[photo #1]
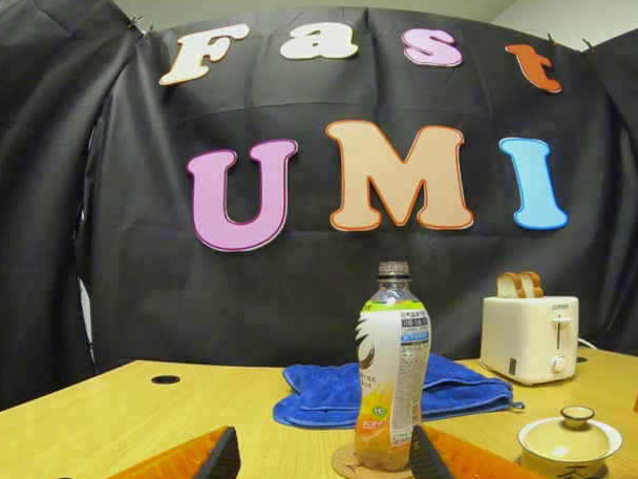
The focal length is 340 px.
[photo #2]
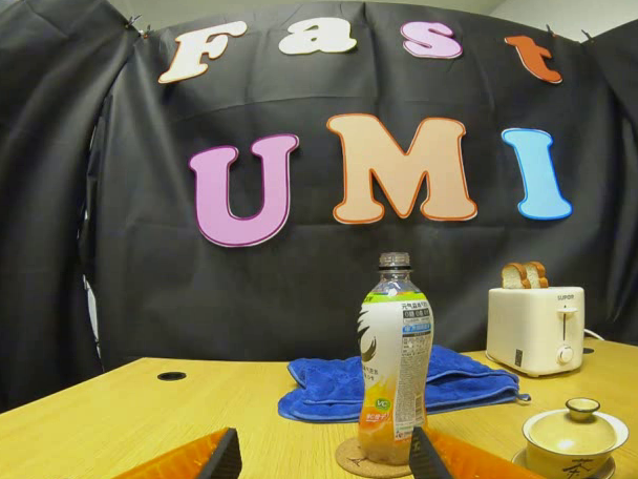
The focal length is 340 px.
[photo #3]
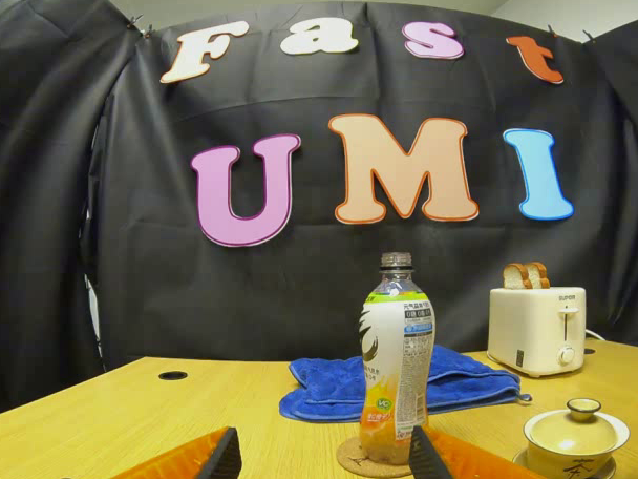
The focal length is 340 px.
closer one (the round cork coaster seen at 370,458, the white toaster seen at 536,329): the round cork coaster
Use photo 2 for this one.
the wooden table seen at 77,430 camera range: 0.268 m
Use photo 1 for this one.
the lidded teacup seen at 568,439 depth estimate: 0.166 m
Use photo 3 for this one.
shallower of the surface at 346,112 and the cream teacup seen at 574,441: the cream teacup seen at 574,441
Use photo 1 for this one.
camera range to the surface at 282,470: 0.241 m
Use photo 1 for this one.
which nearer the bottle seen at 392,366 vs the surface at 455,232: the bottle seen at 392,366
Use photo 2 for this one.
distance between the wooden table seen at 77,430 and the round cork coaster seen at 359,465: 0.344 m
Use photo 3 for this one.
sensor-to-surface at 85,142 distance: 0.741 m
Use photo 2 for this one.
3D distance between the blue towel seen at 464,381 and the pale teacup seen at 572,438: 0.232 m
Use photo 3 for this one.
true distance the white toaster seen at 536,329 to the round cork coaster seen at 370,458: 0.364 m
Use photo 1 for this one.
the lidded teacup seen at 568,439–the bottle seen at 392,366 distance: 0.173 m
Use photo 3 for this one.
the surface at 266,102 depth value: 0.817 m
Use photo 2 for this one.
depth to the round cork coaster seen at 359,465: 0.230 m
